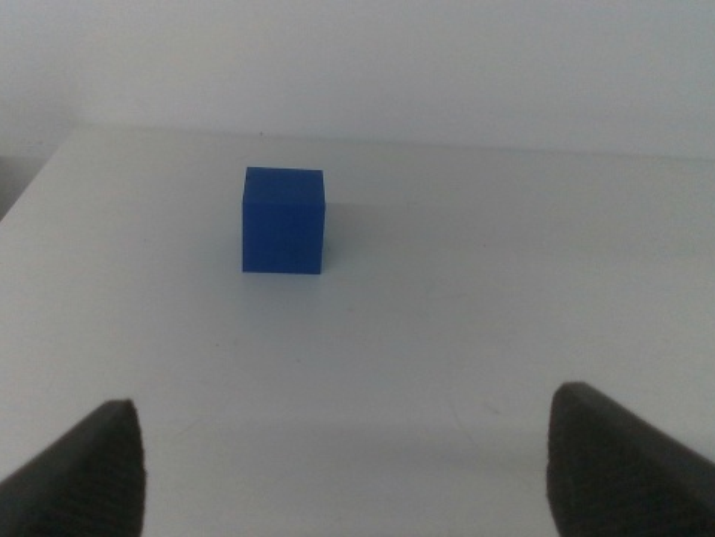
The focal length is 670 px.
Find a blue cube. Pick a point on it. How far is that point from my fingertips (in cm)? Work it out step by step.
Where the fingertips would meet: pixel (352, 444), depth ≈ 11.9 cm
Blue cube: pixel (283, 221), depth ≈ 41.4 cm
Ahead = object depth − fingertip depth = 41.4 − 11.9 = 29.5 cm
Right of the fingertips ≈ -3.2 cm
Down from the fingertips ≈ -6.0 cm
Total distance = √(ahead² + right² + down²) = √(29.5² + (-3.2)² + (-6.0)²) = 30.3 cm
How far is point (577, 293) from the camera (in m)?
0.44
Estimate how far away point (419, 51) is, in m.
0.59
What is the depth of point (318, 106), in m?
0.61
